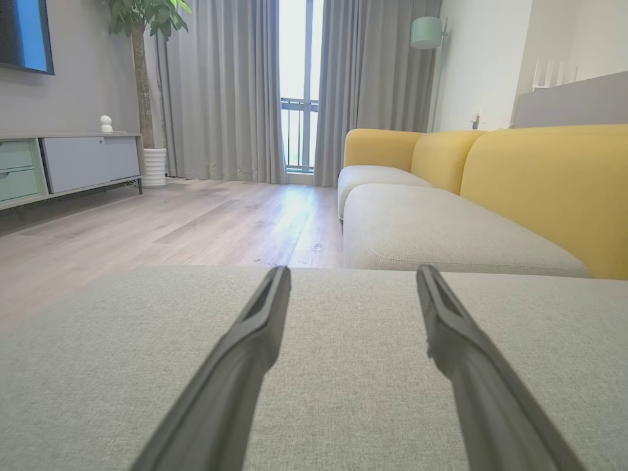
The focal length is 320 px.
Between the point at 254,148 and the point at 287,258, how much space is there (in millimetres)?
2552

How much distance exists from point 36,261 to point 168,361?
156.5 centimetres

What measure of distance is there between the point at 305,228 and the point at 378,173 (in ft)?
1.955

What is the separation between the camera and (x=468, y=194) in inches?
59.96

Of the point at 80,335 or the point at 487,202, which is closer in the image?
the point at 80,335

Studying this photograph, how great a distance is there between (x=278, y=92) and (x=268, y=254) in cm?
258.9

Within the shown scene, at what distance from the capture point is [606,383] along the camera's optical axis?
24.4cm

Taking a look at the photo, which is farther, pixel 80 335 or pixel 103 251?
pixel 103 251

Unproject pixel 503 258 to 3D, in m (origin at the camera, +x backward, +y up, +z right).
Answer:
(-0.667, -0.050, 0.423)

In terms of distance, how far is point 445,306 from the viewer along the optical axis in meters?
0.080

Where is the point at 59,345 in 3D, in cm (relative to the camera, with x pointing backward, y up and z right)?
(-32.4, -10.7, -24.6)

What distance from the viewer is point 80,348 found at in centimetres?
31.4

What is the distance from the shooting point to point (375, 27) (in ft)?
10.887

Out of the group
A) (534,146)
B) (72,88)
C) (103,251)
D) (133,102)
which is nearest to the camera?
(534,146)

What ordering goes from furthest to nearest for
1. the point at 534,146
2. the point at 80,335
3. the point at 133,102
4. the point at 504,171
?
the point at 133,102, the point at 504,171, the point at 534,146, the point at 80,335

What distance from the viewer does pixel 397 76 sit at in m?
3.417

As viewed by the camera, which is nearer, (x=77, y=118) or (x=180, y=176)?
(x=77, y=118)

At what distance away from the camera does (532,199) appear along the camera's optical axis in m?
0.982

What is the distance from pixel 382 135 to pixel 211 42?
7.086ft

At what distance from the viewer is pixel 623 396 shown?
229 mm

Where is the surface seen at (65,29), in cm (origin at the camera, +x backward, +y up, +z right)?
(-241.4, 146.4, -175.5)

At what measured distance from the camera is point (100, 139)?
7.706ft

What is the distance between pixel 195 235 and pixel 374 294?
1.635m
